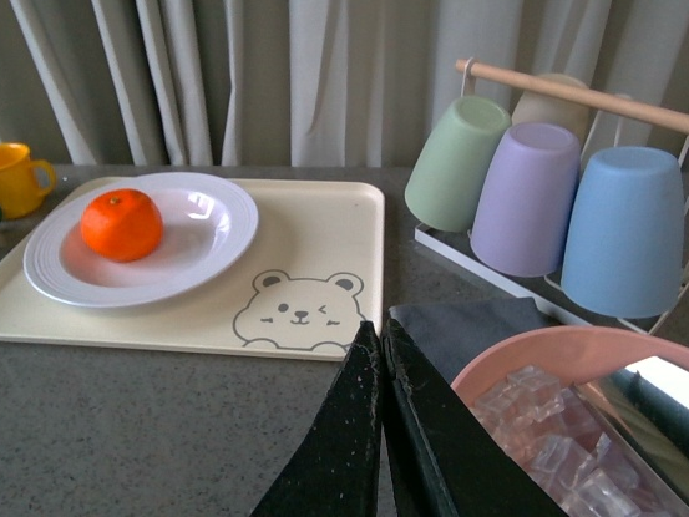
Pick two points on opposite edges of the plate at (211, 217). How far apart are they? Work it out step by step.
Real size: about 21.6 cm
Opposite edges: (23, 269), (257, 211)
Size in the image = sqrt((257 - 23)^2 + (269 - 211)^2) = 241 px
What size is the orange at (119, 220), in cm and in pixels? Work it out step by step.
Real size: about 7.2 cm
Opposite edges: (109, 190), (132, 259)
Size in the image = sqrt((132 - 109)^2 + (259 - 190)^2) = 73 px
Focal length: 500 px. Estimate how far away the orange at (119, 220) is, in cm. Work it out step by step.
Distance = focal length * real size / size in the image = 500 * 7.2 / 73 = 49.3 cm
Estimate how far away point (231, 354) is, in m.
0.40
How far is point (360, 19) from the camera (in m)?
0.55
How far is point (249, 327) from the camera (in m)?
0.42
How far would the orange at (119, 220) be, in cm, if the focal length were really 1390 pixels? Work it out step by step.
Distance = focal length * real size / size in the image = 1390 * 7.2 / 73 = 137.1 cm
